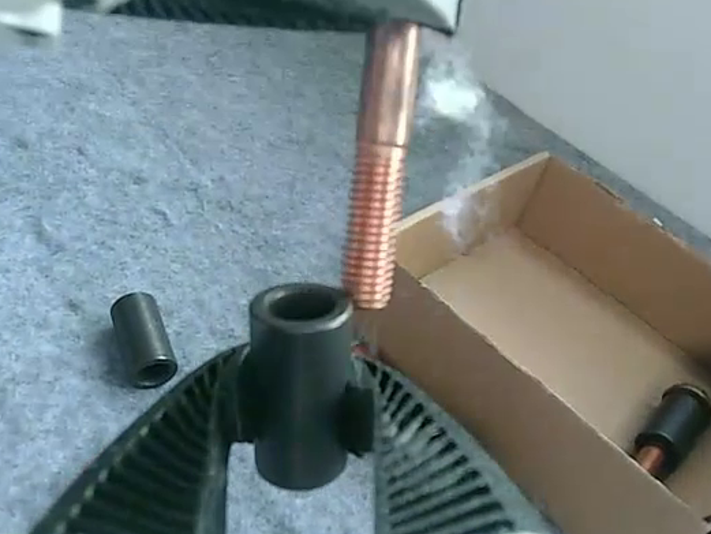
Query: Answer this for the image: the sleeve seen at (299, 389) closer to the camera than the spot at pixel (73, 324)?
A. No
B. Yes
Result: B. Yes
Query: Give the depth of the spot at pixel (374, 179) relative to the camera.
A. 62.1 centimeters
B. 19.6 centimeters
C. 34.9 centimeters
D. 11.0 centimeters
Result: D. 11.0 centimeters
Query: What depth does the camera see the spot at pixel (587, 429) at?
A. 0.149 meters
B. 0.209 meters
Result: B. 0.209 meters
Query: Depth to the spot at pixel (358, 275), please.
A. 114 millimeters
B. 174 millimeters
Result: A. 114 millimeters
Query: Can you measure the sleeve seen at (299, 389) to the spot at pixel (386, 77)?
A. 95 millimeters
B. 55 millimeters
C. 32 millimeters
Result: B. 55 millimeters
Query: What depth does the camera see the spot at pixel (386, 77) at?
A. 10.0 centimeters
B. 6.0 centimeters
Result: A. 10.0 centimeters
